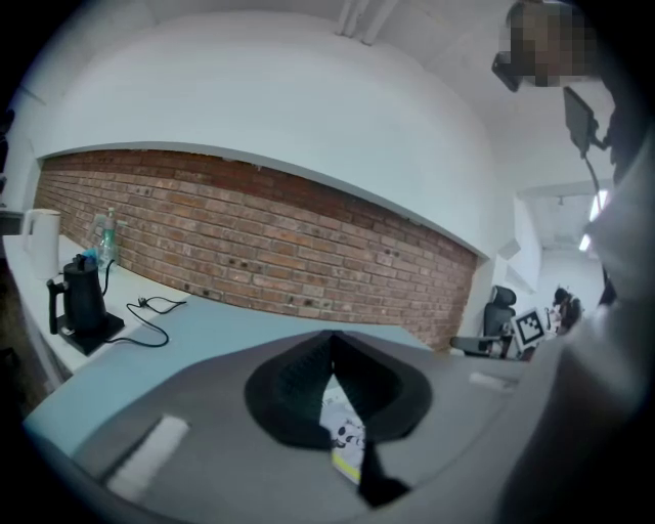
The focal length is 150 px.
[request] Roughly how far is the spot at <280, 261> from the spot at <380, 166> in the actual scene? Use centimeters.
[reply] Around 64.7 cm
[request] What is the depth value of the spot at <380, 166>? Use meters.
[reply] Around 0.651 m
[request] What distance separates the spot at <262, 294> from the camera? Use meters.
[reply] Around 0.679 m
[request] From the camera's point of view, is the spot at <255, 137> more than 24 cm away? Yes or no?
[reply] Yes
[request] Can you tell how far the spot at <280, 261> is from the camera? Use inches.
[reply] Around 27.3 in
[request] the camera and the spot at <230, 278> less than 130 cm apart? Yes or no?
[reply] Yes
